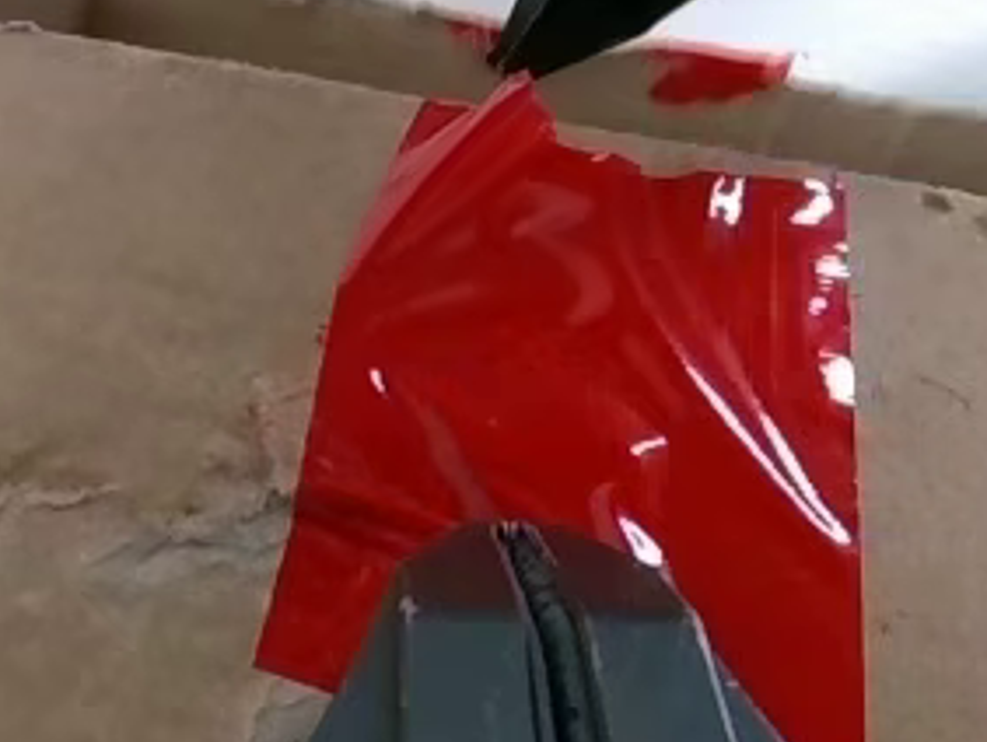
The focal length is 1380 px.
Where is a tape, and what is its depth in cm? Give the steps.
Pixel: (575, 341)
Opposite edges: (324, 357), (860, 494)
Apparent span = sqrt((860 - 324)**2 + (494 - 357)**2) = 553 px
Physical span ~ 5.0 cm
Depth = focal length * physical span / apparent span = 1380 * 5.0 / 553 = 12.5 cm
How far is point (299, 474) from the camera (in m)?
0.121
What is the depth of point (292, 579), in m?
0.115
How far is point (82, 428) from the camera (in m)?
0.126
